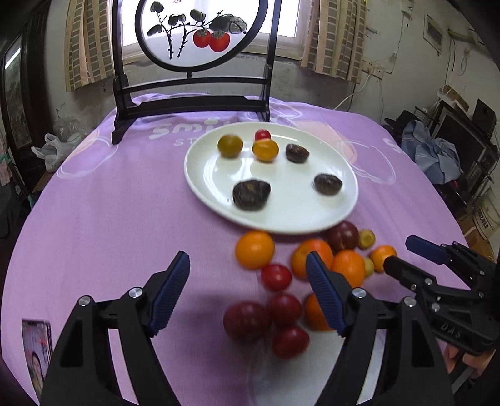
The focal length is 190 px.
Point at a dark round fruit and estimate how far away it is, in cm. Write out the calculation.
Pixel: (297, 154)
Opposite edges: (285, 149), (307, 158)
Size in the image = sqrt((307 - 285)^2 + (158 - 149)^2) = 24 px
Physical size: about 3.9 cm
Depth = focal length * physical size / size in the image = 190 * 3.9 / 24 = 30.9 cm
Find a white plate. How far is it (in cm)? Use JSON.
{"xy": [294, 209], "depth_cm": 24.5}
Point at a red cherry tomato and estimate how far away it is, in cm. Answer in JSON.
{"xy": [290, 341], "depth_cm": 12.4}
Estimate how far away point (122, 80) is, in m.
0.301
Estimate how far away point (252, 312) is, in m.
0.134
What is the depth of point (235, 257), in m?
0.199
